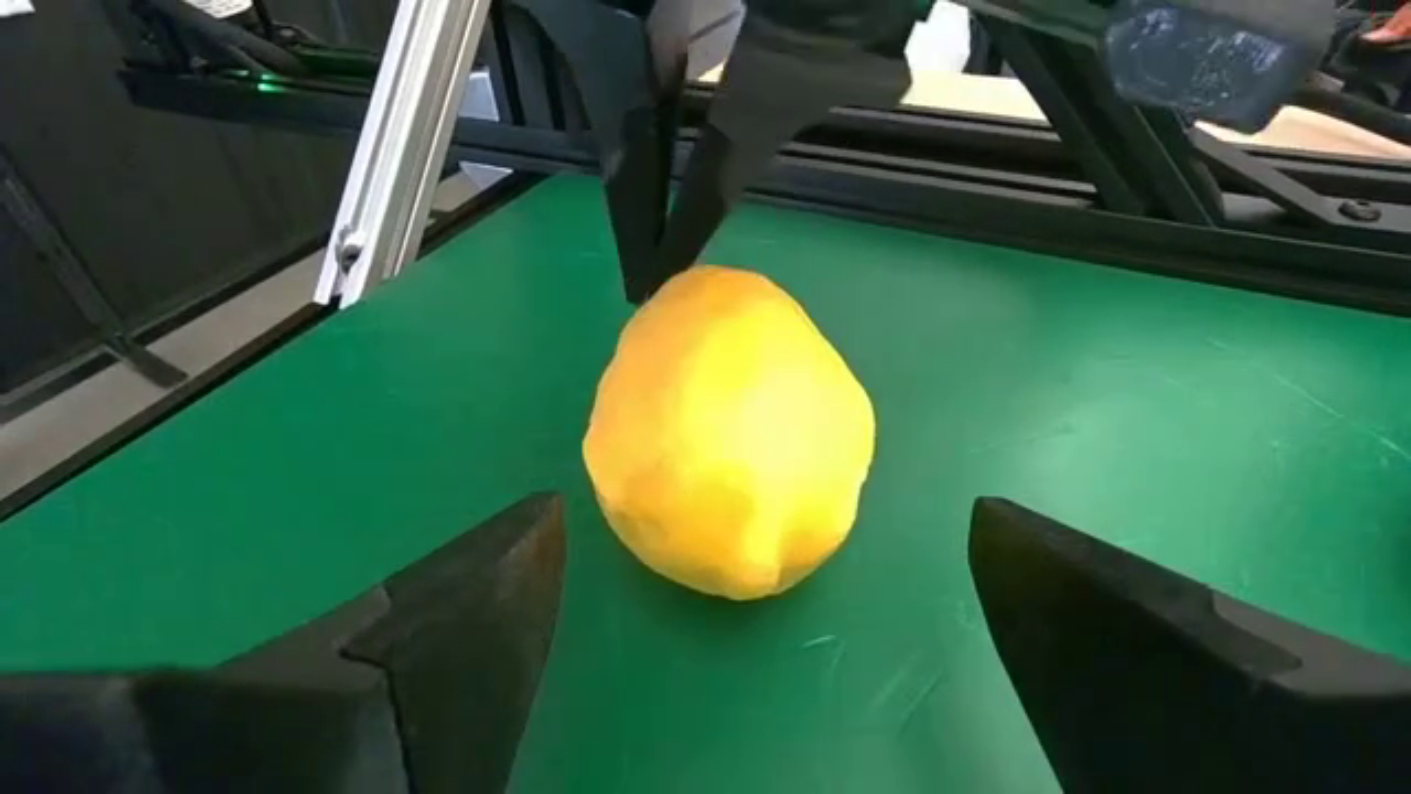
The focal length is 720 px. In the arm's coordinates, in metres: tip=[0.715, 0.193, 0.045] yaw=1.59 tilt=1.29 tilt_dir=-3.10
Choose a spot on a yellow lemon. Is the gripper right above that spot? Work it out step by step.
Yellow lemon: pixel (733, 428)
Where the gripper would land: (778, 530)
Error right in the picture ≈ -0.007 m
Error up in the picture ≈ 0.010 m
Picture right, in the arm's axes = (cos(yaw), sin(yaw)) = (cos(1.59), sin(1.59)) = (-0.019, 1.000)
Picture up, in the arm's axes = (-sin(yaw), cos(yaw)) = (-1.000, -0.019)
Move = error right × picture right + error up × picture up = -0.007 × (-0.019, 1.000) + 0.010 × (-1.000, -0.019) = (-0.010, -0.007) m
Goal = tip + move = (0.715, 0.193) + (-0.010, -0.007) = (0.705, 0.186) m
Length of the move = √((-0.010)² + (-0.007)²) = 0.012 m
Lined up (within 0.02 m)? 0.012 < 0.02, so yes
